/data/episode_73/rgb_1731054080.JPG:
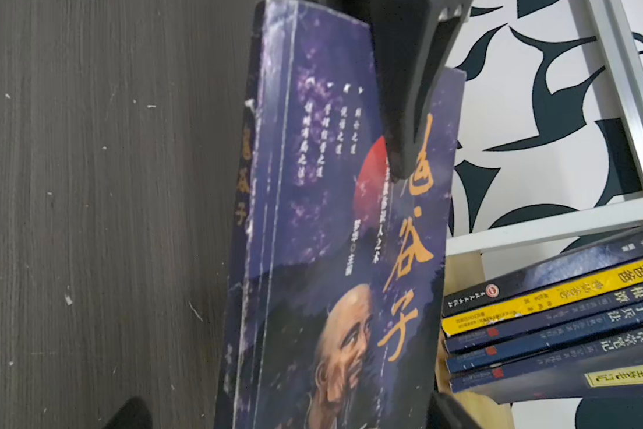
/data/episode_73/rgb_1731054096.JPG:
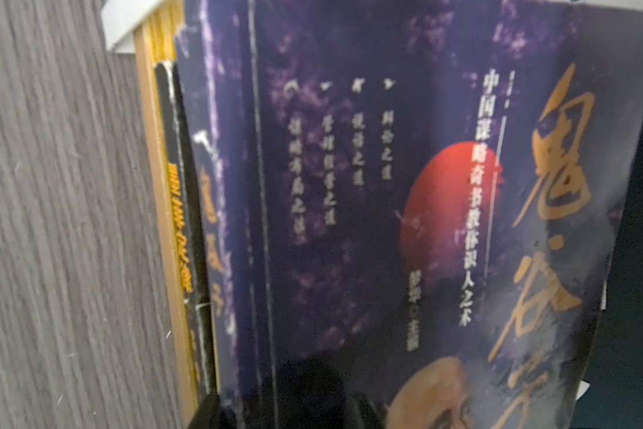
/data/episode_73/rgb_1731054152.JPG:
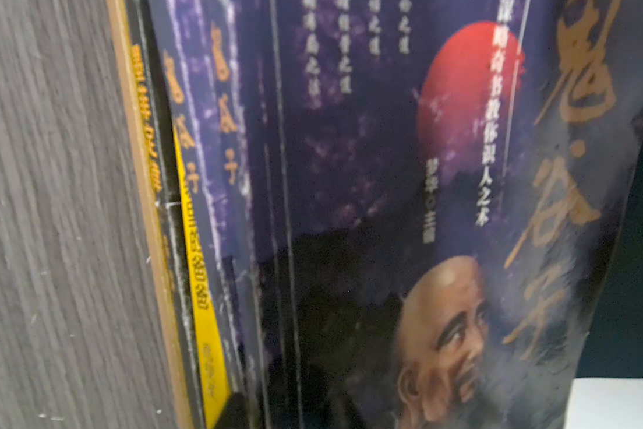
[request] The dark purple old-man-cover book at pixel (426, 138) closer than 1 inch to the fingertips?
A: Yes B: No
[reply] B
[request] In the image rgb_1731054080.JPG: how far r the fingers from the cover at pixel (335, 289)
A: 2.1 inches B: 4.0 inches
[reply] A
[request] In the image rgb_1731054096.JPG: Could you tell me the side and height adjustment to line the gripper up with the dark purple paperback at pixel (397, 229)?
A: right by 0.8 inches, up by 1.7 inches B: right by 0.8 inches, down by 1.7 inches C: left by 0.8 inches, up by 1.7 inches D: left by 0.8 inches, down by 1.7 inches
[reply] A
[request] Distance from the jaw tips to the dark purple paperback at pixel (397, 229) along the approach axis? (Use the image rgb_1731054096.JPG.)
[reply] 0.3 inches.
